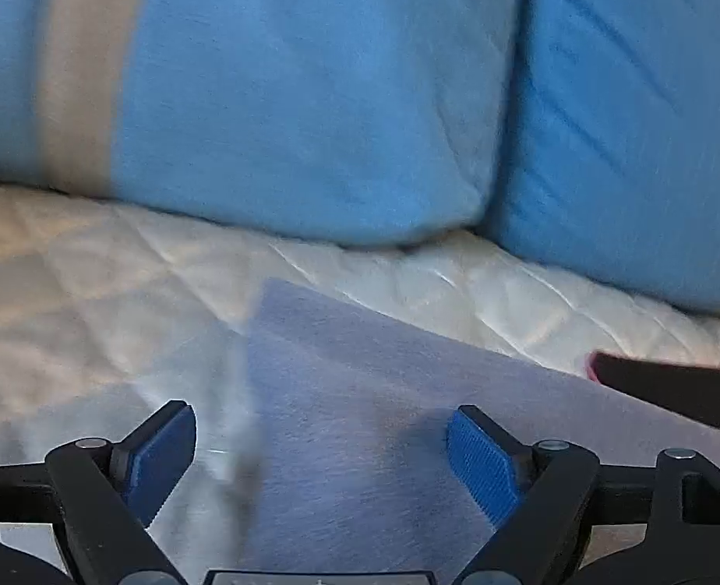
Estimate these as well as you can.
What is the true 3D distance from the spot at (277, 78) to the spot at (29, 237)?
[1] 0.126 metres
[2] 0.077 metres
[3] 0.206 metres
[1]
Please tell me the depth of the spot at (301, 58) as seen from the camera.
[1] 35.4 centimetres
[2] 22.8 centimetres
[2]
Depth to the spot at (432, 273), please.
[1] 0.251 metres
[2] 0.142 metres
[1]
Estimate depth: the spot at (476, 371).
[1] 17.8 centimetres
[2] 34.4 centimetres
[1]
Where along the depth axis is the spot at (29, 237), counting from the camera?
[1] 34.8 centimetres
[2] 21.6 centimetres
[2]
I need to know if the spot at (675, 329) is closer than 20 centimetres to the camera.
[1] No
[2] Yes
[1]
